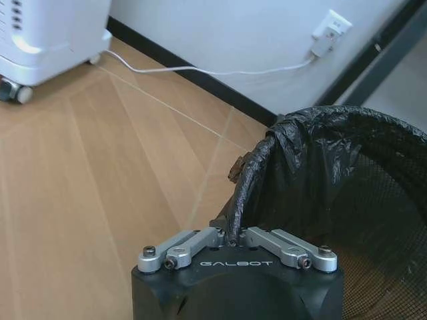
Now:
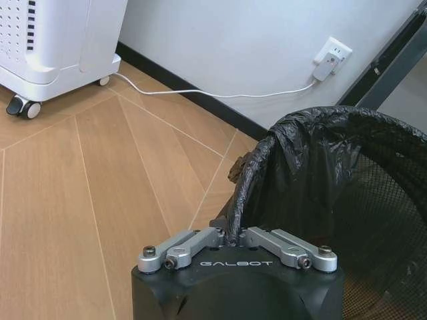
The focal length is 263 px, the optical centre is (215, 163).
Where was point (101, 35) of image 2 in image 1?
[91, 10]
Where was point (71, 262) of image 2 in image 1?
[82, 250]
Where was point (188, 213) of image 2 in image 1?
[191, 195]
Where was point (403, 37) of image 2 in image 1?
[406, 10]
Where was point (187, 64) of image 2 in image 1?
[180, 39]
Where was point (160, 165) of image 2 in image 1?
[160, 148]
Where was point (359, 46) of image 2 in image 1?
[359, 20]
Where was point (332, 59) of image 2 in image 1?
[331, 34]
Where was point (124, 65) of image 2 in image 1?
[115, 41]
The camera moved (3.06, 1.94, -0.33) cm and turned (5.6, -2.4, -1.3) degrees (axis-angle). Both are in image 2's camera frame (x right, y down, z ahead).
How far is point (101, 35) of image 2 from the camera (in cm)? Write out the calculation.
Same point in image 1: (91, 10)
Lens distortion: small
With the camera's turn undone = (91, 10) rotated by (-5.6, 2.4, 1.3) degrees = (113, 43)
Parallax in x = 113 − 101 = 12 px
Pixels from centre = 113 − 215 = -102 px
Depth = (focal length × move right − pixels from centre × move ahead) ÷ parallax = (263 × 3.06 − (-102) × (-0.33)) ÷ 12 = (804.78 − 33.66) ÷ 12 = 771.12 ÷ 12 = 64.3 cm
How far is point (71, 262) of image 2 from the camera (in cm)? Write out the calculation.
Same point in image 1: (82, 250)
Lens distortion: small
With the camera's turn undone = (82, 250) rotated by (-5.6, 2.4, 1.3) degrees = (89, 274)
Parallax in x = 89 − 71 = 18 px
Pixels from centre = 89 − 215 = -126 px
Depth = (focal length × move right − pixels from centre × move ahead) ÷ parallax = (263 × 3.06 − (-126) × (-0.33)) ÷ 18 = (804.78 − 41.58) ÷ 18 = 763.2 ÷ 18 = 42.4 cm
